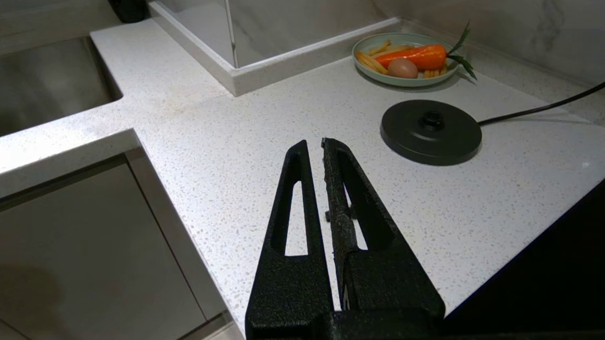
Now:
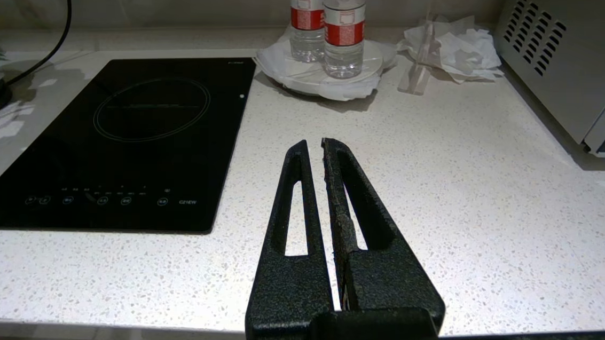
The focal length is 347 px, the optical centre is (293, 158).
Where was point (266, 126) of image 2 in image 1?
[467, 173]
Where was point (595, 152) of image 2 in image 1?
out of view
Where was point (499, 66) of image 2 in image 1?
out of view
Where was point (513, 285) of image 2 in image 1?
out of view
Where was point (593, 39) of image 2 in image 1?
out of view
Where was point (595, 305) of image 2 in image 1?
out of view
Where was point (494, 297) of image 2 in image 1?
out of view
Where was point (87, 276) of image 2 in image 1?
hidden
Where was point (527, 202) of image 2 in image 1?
out of view
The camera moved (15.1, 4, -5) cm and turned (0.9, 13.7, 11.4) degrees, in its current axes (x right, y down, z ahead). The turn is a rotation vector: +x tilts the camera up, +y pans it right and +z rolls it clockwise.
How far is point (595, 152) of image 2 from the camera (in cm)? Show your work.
In image 1: out of view, so can't triangulate
Estimated depth ≈ 40.9 cm
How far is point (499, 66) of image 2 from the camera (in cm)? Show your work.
In image 1: out of view, so can't triangulate
Estimated depth ≈ 61.3 cm
